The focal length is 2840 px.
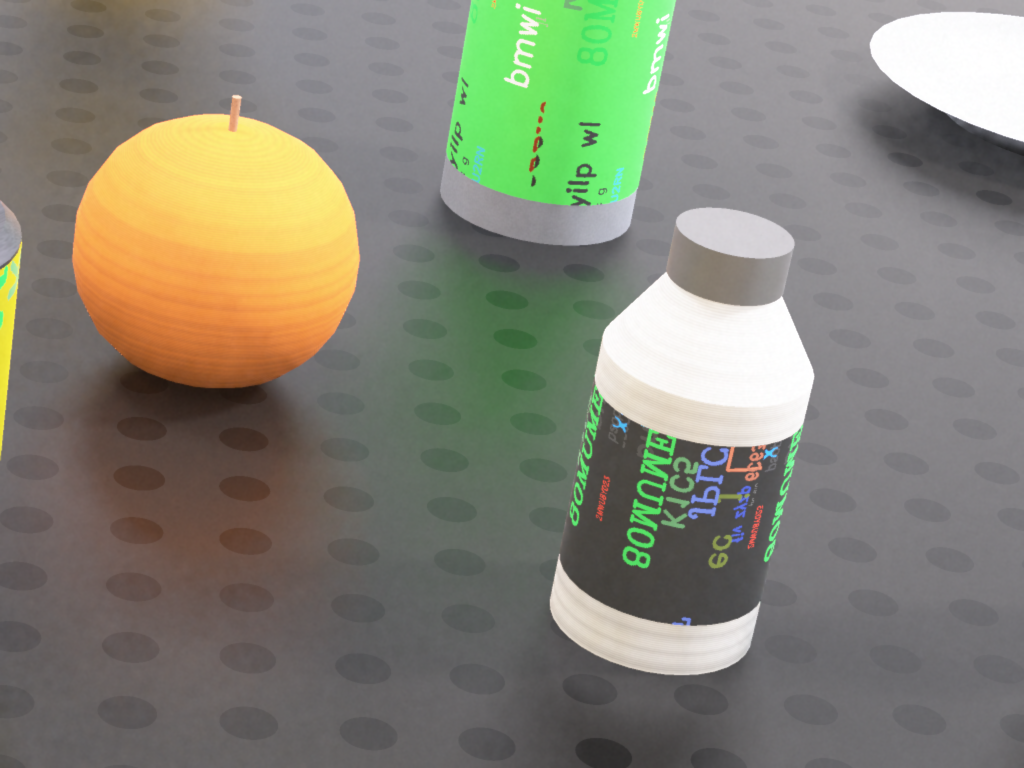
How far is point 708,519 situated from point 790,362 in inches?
1.74

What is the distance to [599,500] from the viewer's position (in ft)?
2.362

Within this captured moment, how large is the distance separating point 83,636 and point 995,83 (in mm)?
612

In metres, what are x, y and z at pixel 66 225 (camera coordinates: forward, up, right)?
(0.918, 0.051, -0.144)

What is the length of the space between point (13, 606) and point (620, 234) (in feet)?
1.117

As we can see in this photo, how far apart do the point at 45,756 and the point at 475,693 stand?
113mm

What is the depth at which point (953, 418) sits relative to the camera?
0.899 metres

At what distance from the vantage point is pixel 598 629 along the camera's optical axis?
730mm

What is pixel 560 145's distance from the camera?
95.4cm

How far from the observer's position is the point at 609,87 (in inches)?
37.34

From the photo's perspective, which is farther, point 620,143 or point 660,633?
point 620,143

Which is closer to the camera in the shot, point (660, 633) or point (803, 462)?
point (660, 633)

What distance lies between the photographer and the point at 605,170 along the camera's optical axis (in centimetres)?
96.4

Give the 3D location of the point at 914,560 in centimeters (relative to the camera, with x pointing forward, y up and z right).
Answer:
(80.9, -5.0, 11.5)

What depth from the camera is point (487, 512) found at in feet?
2.598

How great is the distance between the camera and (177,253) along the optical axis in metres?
0.785

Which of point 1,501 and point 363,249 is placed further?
point 363,249
